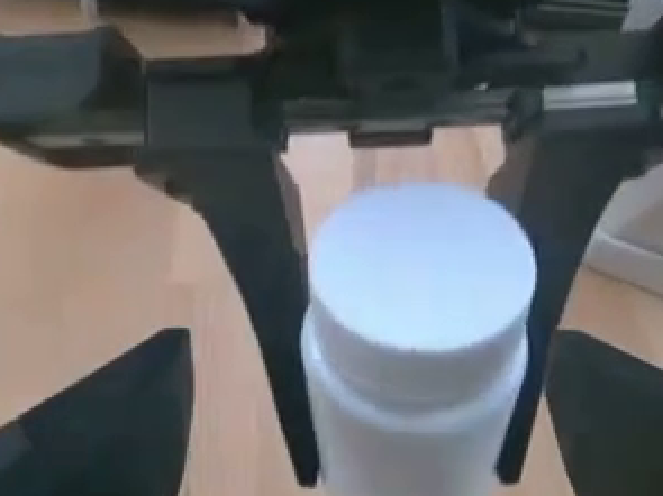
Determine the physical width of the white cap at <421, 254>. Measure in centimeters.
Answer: The white cap at <421, 254> has a width of 3 centimeters.
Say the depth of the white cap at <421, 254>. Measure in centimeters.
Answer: The z-distance from the camera to the white cap at <421, 254> is 12 centimeters.
